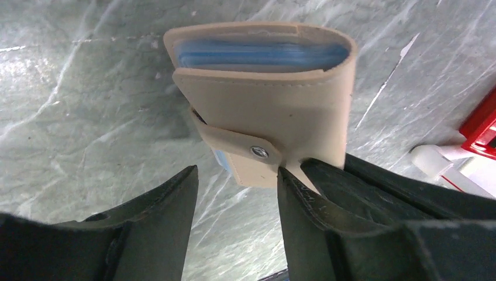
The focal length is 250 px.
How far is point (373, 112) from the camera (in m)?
0.252
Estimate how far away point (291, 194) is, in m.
0.102
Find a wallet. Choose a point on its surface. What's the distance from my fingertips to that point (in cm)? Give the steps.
Where the fingertips would meet: at (236, 171), depth ≈ 14.9 cm
Wallet: at (269, 115), depth ≈ 10.3 cm
Ahead = object depth - fingertip depth = 10.3 - 14.9 = -4.6 cm
Right of the fingertips ≈ 1.5 cm
Down from the fingertips ≈ -2.8 cm
Straight-line distance = √(ahead² + right² + down²) = √((-4.6)² + 1.5² + (-2.8)²) = 5.6 cm
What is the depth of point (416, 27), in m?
0.197
